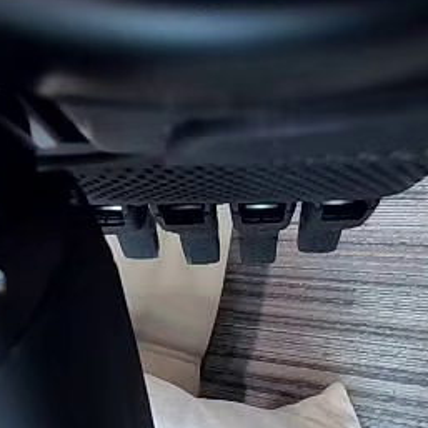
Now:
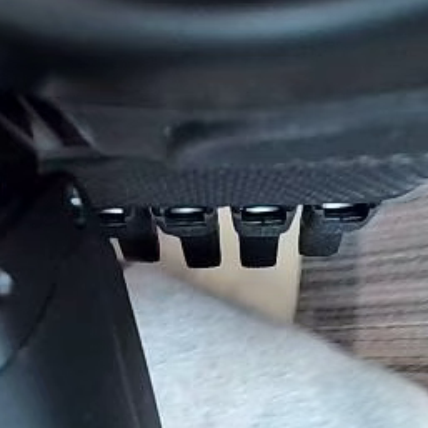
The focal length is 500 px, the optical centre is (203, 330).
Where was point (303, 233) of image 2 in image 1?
on the gripper
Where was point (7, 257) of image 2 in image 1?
on the gripper
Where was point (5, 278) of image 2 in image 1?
on the gripper
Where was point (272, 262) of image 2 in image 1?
on the gripper
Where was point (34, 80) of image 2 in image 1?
on the gripper
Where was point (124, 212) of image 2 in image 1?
on the gripper
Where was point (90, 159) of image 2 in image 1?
on the gripper
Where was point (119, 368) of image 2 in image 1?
on the gripper
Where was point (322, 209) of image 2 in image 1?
on the gripper
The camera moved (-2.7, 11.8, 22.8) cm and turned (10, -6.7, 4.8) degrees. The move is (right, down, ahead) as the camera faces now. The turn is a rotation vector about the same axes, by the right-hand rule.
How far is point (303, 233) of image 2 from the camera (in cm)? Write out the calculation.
In image 1: it moves with the camera, so can't triangulate
Depth ~ 11.7 cm
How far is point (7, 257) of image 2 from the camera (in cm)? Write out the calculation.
In image 1: it moves with the camera, so can't triangulate
Depth ~ 4.7 cm
